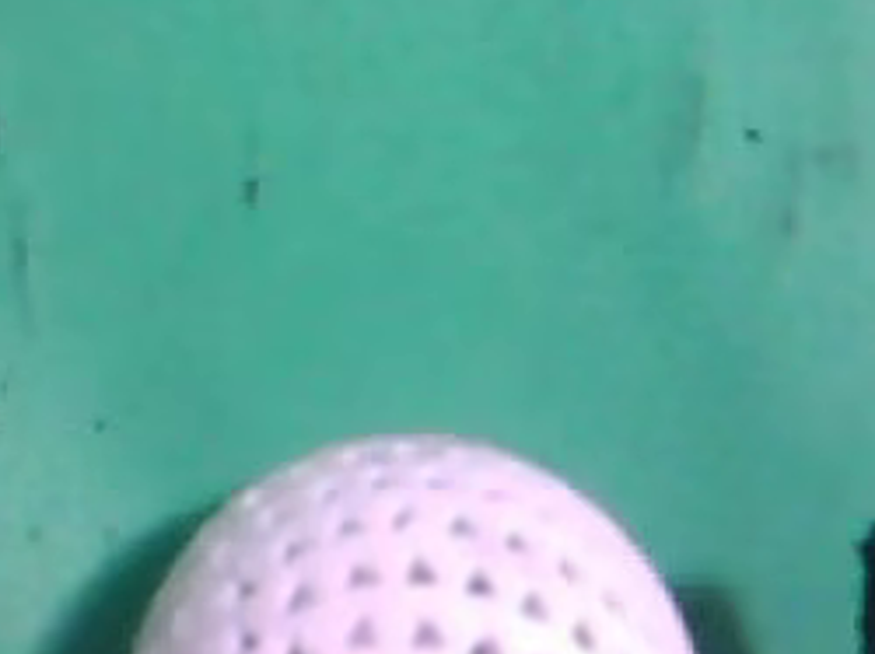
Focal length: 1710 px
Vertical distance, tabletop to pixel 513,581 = 3cm
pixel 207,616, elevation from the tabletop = 3cm
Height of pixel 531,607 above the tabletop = 3cm
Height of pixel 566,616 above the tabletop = 3cm
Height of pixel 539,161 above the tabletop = 0cm
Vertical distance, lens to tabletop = 14cm
